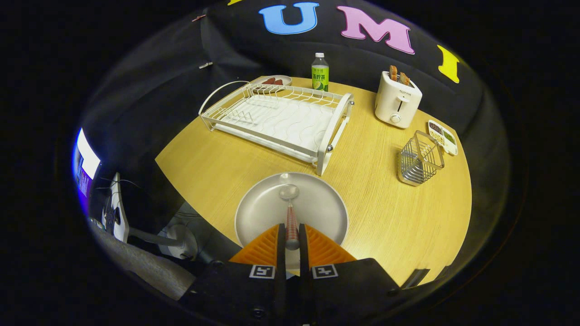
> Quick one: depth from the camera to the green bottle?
About 0.384 metres
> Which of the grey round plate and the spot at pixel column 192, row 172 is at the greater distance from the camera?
The spot at pixel column 192, row 172
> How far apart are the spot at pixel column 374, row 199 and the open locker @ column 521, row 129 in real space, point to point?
Not in view
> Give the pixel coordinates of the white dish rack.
column 281, row 119
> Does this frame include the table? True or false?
True
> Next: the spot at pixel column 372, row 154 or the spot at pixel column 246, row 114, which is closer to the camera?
The spot at pixel column 372, row 154
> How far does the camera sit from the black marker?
Not visible
